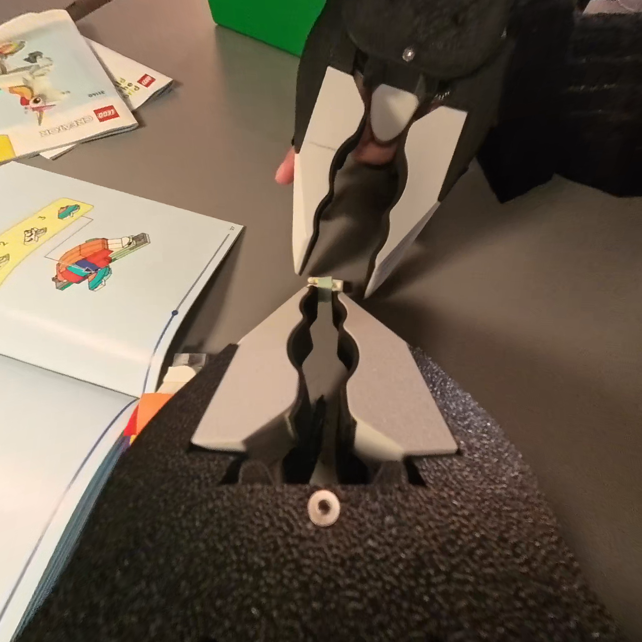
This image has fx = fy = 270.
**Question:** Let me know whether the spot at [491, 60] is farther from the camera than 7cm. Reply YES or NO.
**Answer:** YES

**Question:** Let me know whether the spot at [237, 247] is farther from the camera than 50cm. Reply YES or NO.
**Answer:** NO

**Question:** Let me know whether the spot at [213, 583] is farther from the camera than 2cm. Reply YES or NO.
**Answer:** YES

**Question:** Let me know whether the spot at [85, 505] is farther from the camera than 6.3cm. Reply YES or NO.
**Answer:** YES

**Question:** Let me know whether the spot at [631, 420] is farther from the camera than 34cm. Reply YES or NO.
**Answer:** NO

